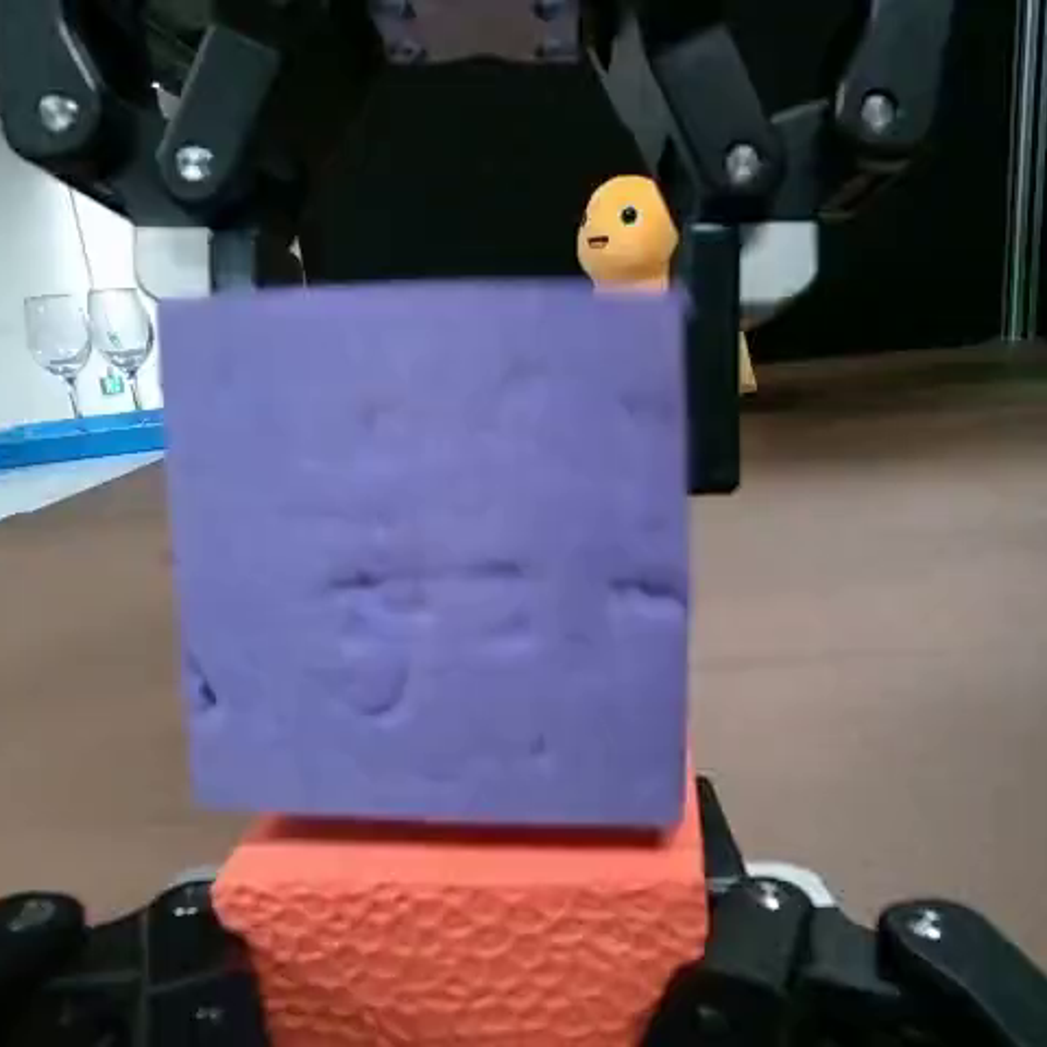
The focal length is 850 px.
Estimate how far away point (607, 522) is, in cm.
9.3
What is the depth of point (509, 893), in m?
0.099
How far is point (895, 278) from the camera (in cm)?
130.9
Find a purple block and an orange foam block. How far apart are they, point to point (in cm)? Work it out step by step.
Purple block: pixel (426, 478), depth ≈ 9.2 cm
Orange foam block: pixel (393, 939), depth ≈ 10.0 cm
Gap in the image plane ≈ 5.5 cm
Depth gap = 10.0 - 9.2 = 0.8 cm
Straight-line distance = √(gap in the image plane² + depth gap²) = √(5.5² + 0.8²) = 5.6 cm
